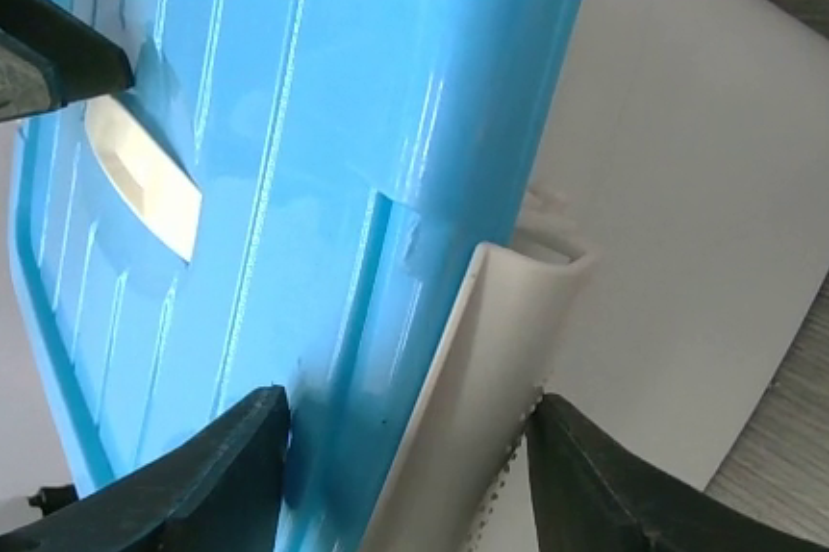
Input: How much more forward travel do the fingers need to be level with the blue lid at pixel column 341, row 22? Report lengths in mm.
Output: Around 39 mm forward.
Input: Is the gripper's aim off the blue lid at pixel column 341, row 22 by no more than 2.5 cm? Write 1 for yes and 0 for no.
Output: 0
